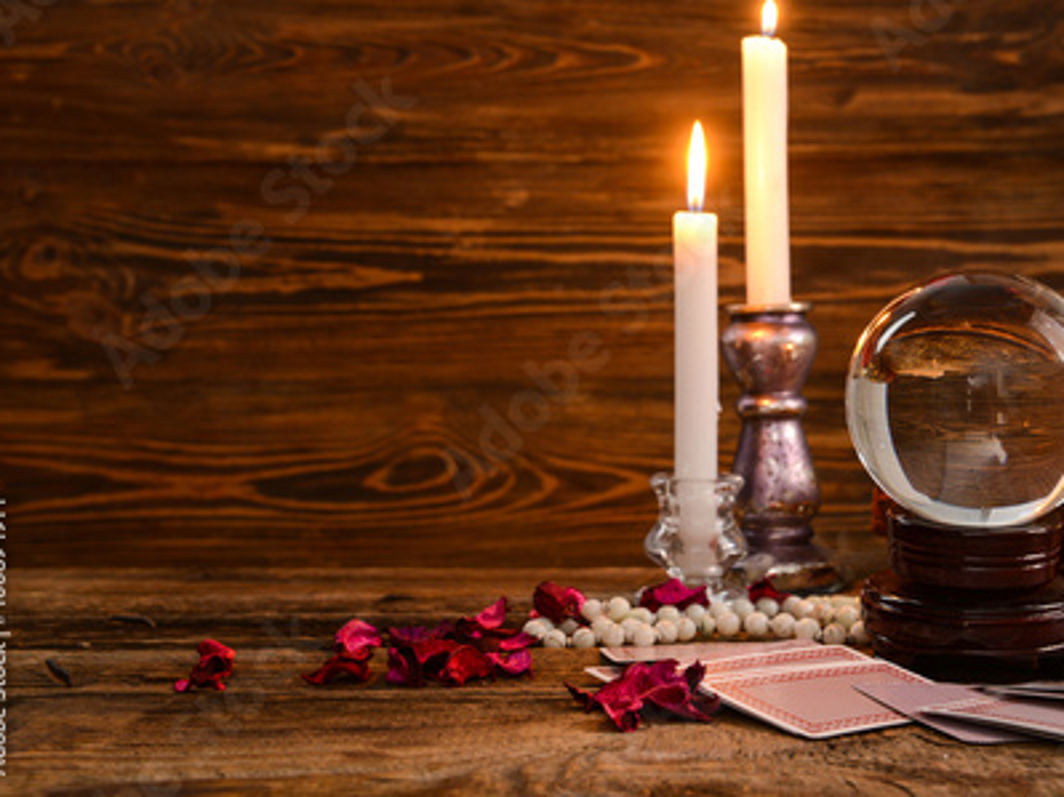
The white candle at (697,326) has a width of 1.7cm.
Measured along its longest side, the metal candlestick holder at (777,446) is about 12.6cm.
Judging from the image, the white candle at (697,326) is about 14.8cm long.
